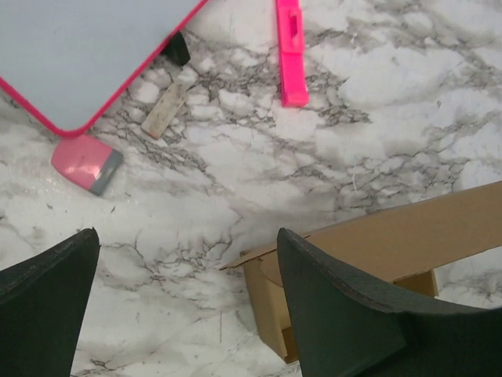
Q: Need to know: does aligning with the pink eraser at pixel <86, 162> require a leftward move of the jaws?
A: yes
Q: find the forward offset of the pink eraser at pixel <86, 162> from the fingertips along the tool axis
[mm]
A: The pink eraser at pixel <86, 162>: 127 mm.
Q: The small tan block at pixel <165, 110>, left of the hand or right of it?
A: Going by the photo, left.
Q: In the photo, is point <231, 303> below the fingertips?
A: Yes.
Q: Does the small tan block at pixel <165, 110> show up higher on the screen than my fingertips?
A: Yes.
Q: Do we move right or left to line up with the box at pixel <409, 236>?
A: It's right for the box at pixel <409, 236>.
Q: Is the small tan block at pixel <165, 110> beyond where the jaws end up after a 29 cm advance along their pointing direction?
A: no
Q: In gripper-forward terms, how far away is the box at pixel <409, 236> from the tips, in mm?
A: I'd say 31 mm.
